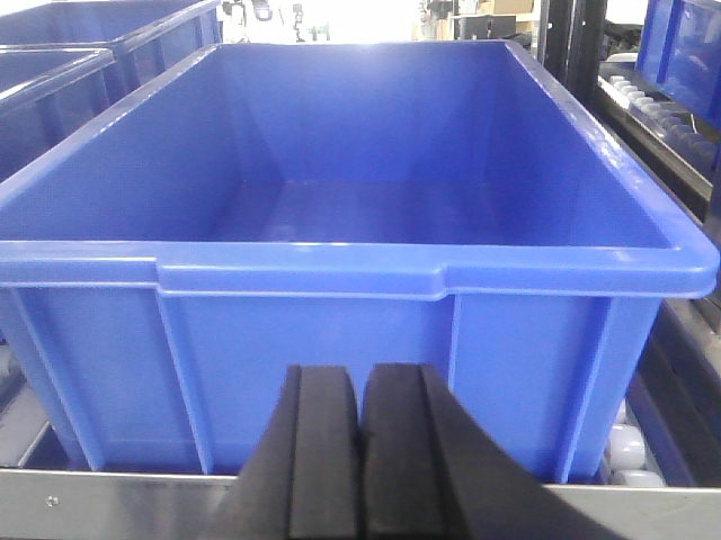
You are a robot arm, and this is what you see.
The surface at (319, 64) and the surface at (578, 91): which is further from the camera?
Farther: the surface at (578, 91)

Tell me how far into the scene the surface at (621, 450) sits, measured from the camera. (Unit: centimetres)
It's 35.5 cm away.

Can you tell if the surface at (176, 397) is more than 14 cm away from the camera?
Yes

The surface at (662, 20) and the surface at (148, 99): which one is nearer to the camera?
The closer one is the surface at (148, 99).

Depth to the surface at (605, 271), please. (Unit: centimetres)
23.1 cm from the camera.

How far is it from the surface at (148, 99) over to the surface at (621, 450) in centimetres?
43.3 cm

